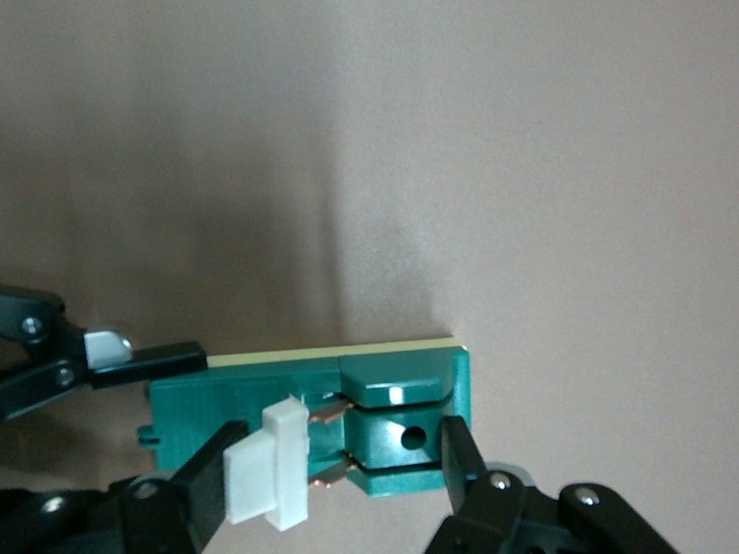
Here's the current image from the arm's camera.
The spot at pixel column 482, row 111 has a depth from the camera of 191 millimetres.
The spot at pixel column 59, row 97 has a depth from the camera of 168 millimetres.
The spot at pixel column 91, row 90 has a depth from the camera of 169 millimetres.
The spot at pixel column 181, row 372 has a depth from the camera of 163 millimetres.
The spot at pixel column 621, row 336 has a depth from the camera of 211 millimetres.
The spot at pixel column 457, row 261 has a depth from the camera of 196 millimetres.
